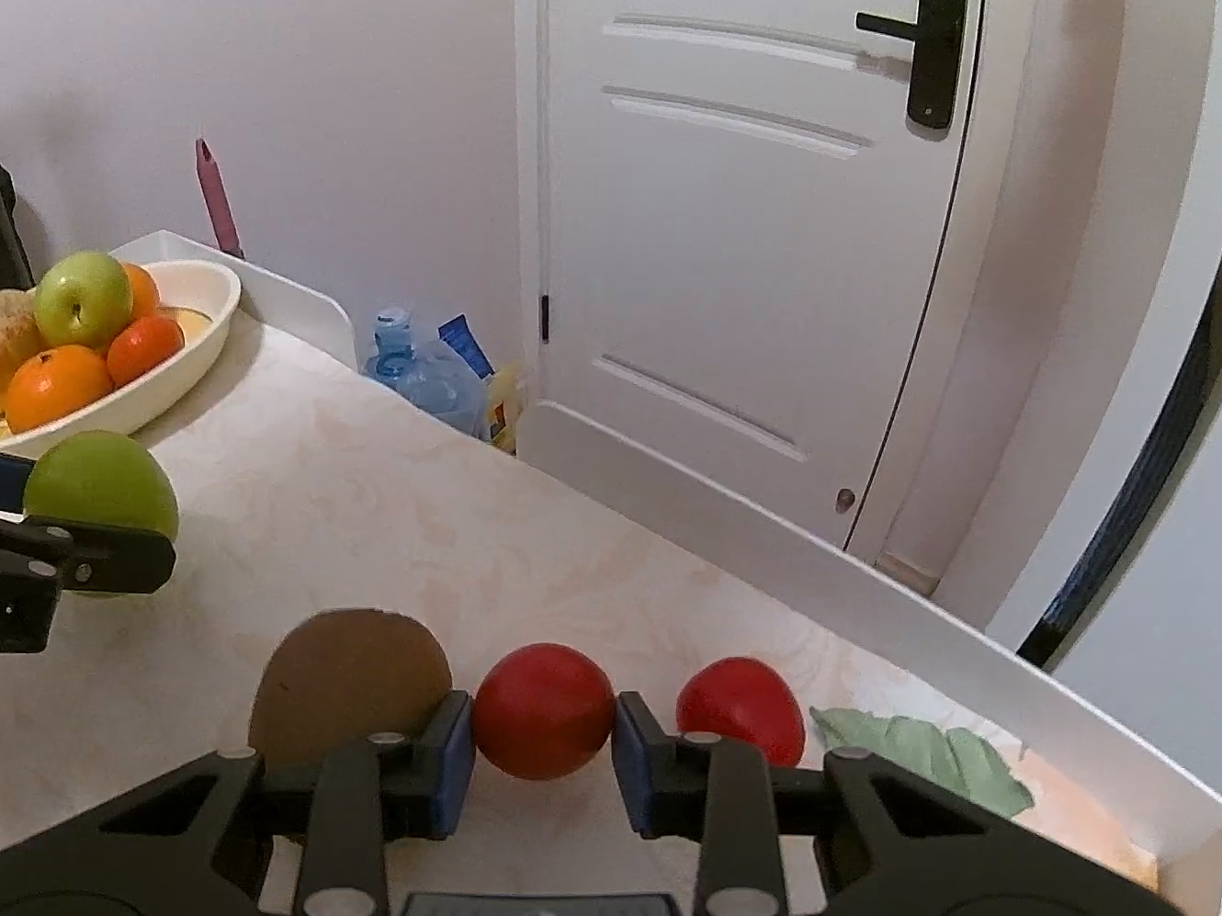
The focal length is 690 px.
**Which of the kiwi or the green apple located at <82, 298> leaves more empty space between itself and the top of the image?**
the kiwi

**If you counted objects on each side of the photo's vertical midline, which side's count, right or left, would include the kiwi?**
left

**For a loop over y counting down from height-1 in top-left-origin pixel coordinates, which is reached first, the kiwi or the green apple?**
the kiwi

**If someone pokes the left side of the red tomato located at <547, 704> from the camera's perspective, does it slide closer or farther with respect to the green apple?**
farther

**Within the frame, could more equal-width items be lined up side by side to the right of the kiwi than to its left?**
yes

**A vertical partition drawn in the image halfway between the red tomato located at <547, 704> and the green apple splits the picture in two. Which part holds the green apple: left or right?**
left

